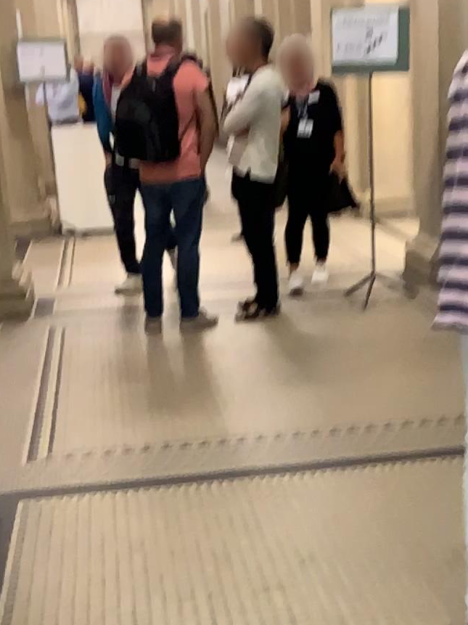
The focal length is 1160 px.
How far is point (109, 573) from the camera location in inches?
141

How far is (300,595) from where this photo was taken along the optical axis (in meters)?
3.34

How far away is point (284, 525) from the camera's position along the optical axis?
3870mm

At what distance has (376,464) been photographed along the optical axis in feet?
14.4

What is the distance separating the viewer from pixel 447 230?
2.70 m

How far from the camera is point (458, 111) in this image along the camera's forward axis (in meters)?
2.67
